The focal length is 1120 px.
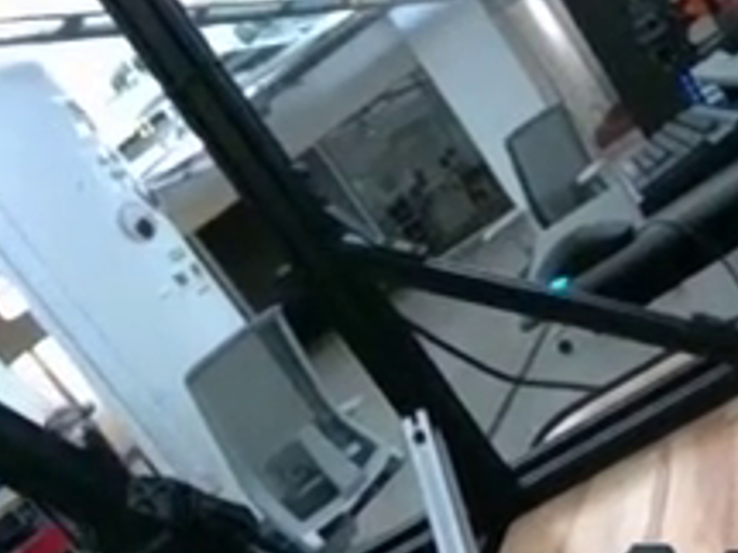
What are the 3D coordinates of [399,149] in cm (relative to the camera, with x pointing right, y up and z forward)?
(17.2, 59.2, 547.5)

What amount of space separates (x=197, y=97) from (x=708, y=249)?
22.21 inches

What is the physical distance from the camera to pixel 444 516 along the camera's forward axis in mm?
769

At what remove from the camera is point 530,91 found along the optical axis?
5450mm

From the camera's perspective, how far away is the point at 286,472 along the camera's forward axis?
3.432m

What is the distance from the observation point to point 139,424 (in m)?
3.753

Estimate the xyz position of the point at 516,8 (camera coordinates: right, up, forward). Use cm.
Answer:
(72.0, 126.3, 544.0)

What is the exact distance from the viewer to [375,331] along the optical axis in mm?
817

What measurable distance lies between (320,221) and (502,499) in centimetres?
24.2

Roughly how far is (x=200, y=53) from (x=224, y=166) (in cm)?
7.5

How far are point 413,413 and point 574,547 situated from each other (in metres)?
0.175

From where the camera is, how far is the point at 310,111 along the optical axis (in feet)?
18.109

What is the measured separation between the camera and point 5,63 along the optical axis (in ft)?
13.067

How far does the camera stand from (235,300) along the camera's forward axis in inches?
156.32

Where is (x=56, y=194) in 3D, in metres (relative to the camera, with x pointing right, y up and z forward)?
(-0.965, 0.248, 3.891)

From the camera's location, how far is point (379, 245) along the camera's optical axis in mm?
817
